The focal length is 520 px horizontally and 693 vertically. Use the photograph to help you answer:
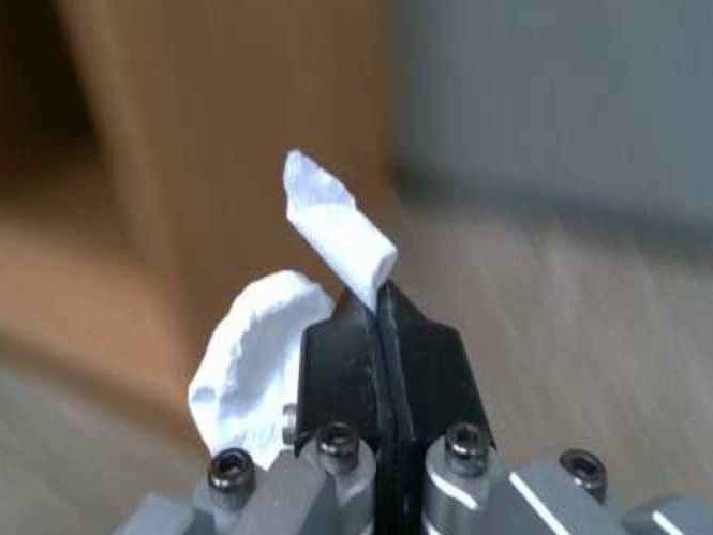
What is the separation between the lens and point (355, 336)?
0.120 metres

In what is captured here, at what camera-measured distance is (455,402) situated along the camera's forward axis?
105 mm

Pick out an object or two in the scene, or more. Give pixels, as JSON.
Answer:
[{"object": "white tissue wad", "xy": [271, 336]}]

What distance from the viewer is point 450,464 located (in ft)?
0.293

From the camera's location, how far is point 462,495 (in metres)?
0.086
